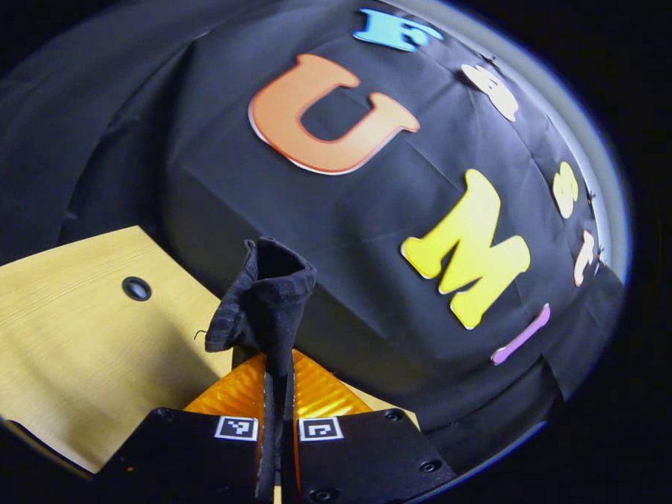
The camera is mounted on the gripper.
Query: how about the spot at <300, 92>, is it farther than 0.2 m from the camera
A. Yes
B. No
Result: A
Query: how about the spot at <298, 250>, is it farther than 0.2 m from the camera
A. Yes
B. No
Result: A
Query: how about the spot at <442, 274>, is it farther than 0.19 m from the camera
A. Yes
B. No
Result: A
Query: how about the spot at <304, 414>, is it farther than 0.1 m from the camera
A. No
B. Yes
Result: A
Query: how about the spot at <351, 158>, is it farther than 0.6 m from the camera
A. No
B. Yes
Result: A
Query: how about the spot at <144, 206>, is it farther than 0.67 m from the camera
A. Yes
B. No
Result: B
